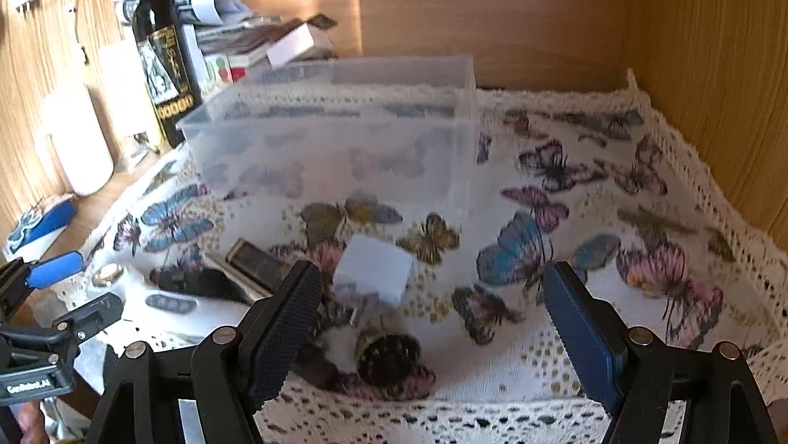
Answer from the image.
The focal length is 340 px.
Pushing the white cube-shaped plug away from the wine bottle at (x=162, y=47): left or right, camera view?
right
With two side-by-side cameras at this spot, which would have the bigger pixel offset between views: the dark flat bar or the wine bottle at (x=162, y=47)?
the dark flat bar
Looking at a see-through print of this image from behind, is the wine bottle at (x=162, y=47) to the left or right of the white cube-shaped plug?
right
In a 1x2 grid whose cells are indexed by decreasing x, which cell contains the dark flat bar, column 0 or column 1?
column 1
Reading the picture downward from its upper edge, which comes last, the wine bottle at (x=162, y=47) or the white cube-shaped plug?
the white cube-shaped plug
To centre the dark flat bar by trimming the frame, which side should I trim, left or right?
right
